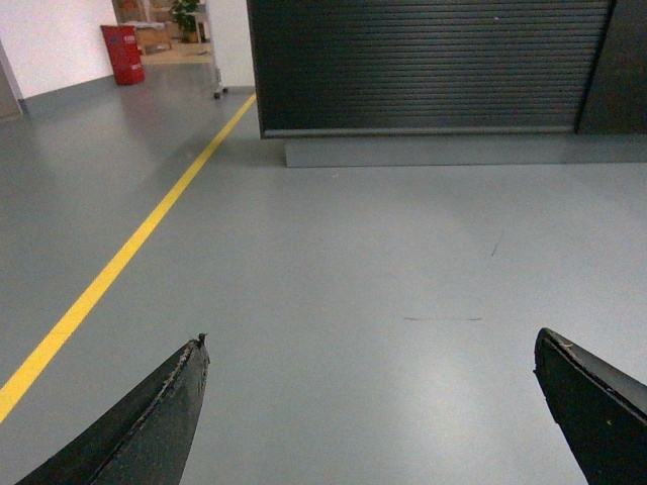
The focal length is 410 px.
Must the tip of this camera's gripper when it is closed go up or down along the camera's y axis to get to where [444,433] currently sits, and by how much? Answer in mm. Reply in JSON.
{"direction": "down", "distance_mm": 303}

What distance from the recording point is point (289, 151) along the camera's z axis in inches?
69.52

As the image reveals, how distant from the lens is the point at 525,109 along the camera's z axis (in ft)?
5.333

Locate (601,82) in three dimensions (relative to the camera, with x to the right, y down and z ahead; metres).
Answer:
(1.029, -0.642, 1.564)

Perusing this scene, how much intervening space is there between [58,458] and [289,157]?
69.89 inches

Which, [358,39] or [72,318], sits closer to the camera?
[72,318]

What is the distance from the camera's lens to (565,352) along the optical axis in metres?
0.087

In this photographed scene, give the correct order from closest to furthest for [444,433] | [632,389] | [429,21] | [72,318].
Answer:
1. [632,389]
2. [444,433]
3. [72,318]
4. [429,21]

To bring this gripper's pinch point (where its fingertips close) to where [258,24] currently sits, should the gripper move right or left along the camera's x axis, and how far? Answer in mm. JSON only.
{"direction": "left", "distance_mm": 286}

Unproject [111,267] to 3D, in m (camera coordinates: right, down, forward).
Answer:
(-0.640, 0.054, 1.166)

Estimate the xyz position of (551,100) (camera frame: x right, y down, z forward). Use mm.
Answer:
(862, -588, 1608)

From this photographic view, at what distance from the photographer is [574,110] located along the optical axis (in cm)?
162.9

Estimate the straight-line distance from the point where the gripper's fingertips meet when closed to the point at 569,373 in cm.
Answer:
4.4

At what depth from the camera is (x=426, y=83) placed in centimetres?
157.9

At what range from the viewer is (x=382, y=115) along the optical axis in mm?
1641

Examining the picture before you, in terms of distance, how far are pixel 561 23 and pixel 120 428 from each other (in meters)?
1.852

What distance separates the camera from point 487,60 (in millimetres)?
1535

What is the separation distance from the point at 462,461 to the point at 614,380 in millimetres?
690

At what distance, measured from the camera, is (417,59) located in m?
1.536

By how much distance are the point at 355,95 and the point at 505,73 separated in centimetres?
58.2

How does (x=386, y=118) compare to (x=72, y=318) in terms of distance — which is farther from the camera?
(x=386, y=118)

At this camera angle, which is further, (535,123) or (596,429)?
(535,123)

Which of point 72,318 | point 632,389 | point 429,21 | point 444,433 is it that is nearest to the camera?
point 632,389

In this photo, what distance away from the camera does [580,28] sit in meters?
1.482

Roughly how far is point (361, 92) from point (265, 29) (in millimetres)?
422

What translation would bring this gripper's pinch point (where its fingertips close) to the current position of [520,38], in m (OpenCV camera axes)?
(0.678, -0.799, 1.398)
